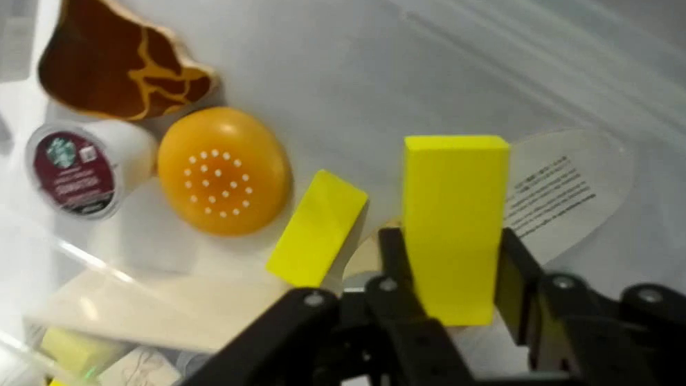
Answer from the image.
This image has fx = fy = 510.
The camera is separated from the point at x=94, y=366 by 27.0 cm.
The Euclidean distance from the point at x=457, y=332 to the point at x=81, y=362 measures 20.1 cm.
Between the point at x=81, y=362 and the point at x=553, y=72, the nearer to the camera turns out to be the point at x=553, y=72.
